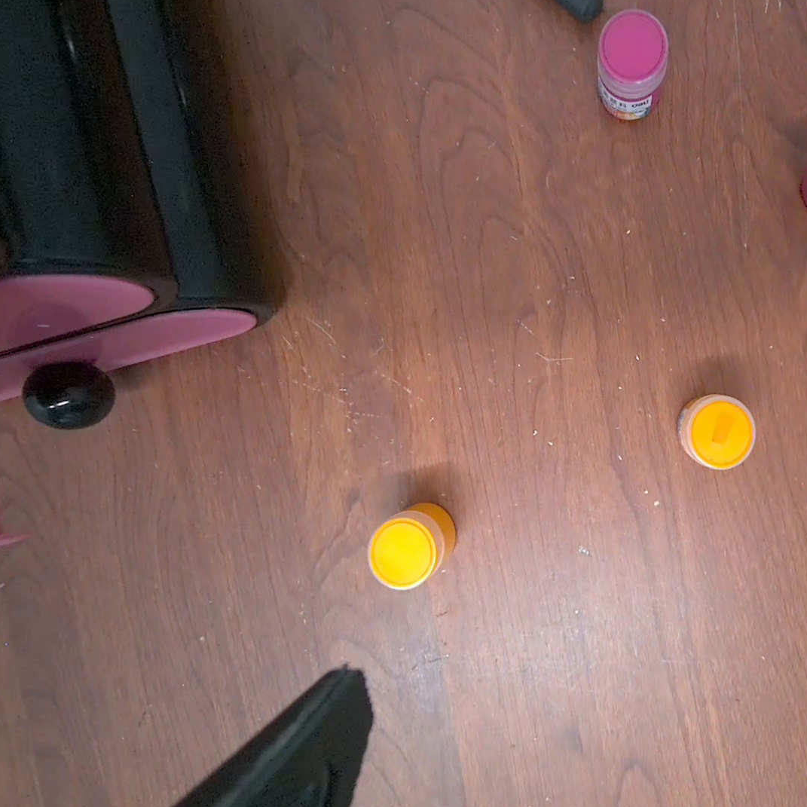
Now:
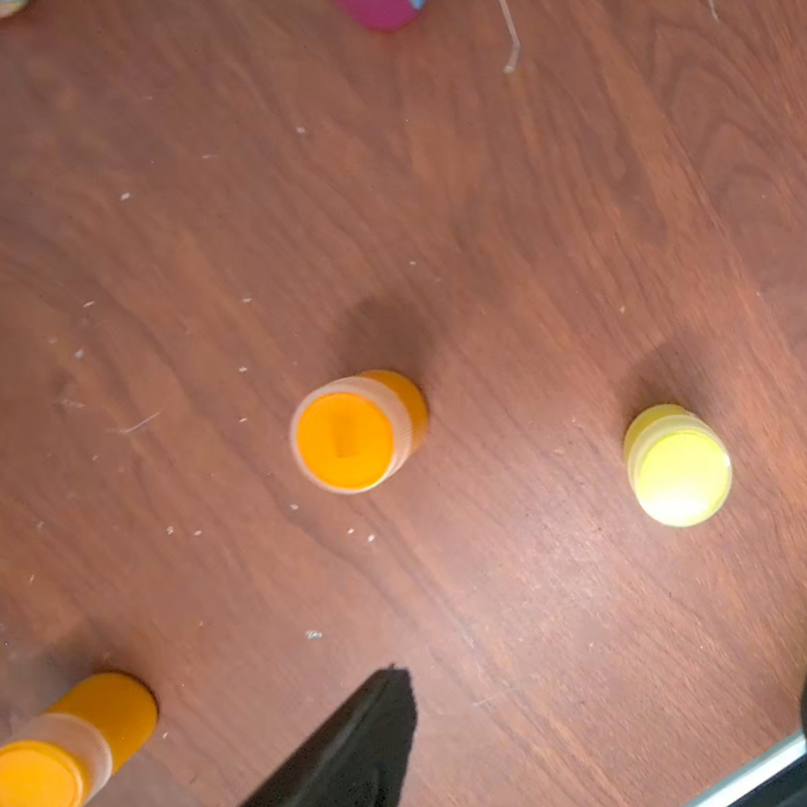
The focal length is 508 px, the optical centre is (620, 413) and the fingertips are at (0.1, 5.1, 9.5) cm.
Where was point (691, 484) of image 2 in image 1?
out of view
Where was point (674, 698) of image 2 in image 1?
[802, 732]
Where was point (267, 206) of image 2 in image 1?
[704, 275]
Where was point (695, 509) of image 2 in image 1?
out of view
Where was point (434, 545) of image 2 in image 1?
[693, 529]
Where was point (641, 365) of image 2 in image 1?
out of view
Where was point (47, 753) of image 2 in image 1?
[422, 536]
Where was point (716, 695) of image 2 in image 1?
out of view
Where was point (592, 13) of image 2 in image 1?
out of view
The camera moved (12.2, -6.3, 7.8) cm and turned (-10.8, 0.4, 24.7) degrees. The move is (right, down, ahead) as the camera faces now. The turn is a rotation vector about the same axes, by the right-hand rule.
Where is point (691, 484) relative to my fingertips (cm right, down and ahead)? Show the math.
In image 1: out of view, so can't triangulate
Estimated depth ~ 16.4 cm
Right of the camera ~ 2.3 cm
Down from the camera ~ 2.1 cm
From the fingertips = (right, down, depth) - fingertips = (2.3, 2.1, 16.4) - (0.1, 5.1, 9.5) = (2.2, -3.0, 6.9) cm
If I closed now, would that point be between the fingertips? no
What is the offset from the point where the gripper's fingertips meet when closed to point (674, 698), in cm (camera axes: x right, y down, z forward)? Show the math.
In image 1: (802, 732)
Lens distortion: small
With the camera's turn undone = (802, 732) rotated by (10.8, -0.4, -24.7) degrees = (872, 521)
Disparity in x = 872 - 674 = 198 px
Pixels from centre = 872 - 620 = 252 px
Depth = (focal length * move right - pixels from centre * move ahead) / disparity = (508 * 12.2 - 252 * 7.8) / 198 = (6197.6 - 1965.6) / 198 = 4232 / 198 = 21.4 cm
Right of the camera ~ 2.3 cm
Down from the camera ~ 11.2 cm
From the fingertips = (right, down, depth) - fingertips = (2.3, 11.2, 21.4) - (0.1, 5.1, 9.5) = (2.2, 6.1, 11.9) cm
If I closed now, would that point be between the fingertips? no
